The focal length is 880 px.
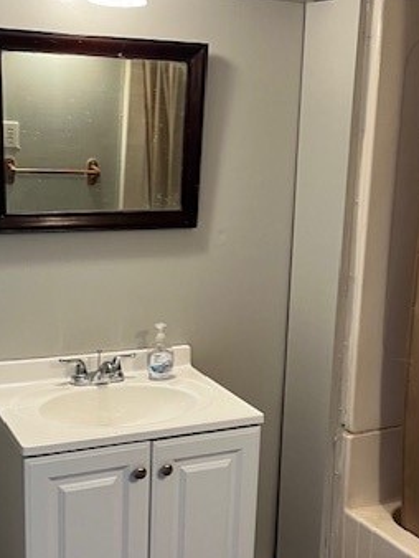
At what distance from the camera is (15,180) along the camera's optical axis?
2.27 meters

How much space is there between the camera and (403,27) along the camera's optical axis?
2418mm

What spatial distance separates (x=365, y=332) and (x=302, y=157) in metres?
0.55

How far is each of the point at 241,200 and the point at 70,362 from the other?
0.69 metres

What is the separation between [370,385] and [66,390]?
88 cm

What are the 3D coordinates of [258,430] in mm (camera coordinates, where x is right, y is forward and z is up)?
(123, 2216, -382)

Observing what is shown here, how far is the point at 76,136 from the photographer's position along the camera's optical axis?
2314mm

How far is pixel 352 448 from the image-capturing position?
2.58 metres

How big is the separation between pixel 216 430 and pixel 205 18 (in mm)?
1117

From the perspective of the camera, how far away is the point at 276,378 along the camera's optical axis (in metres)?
2.77

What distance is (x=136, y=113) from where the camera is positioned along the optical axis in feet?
7.82

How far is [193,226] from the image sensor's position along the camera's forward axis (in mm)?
2535

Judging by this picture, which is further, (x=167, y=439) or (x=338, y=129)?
(x=338, y=129)

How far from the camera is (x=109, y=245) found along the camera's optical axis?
244cm

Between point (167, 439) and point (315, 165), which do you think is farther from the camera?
point (315, 165)

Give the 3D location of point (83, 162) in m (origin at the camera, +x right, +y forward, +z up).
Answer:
(-0.33, 2.34, 0.30)

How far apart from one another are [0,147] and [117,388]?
71cm

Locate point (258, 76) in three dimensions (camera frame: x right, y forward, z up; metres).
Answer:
(0.14, 2.56, 0.57)

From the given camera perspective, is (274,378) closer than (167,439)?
No

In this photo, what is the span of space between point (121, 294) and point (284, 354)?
586mm

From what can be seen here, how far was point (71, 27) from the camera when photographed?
2297mm
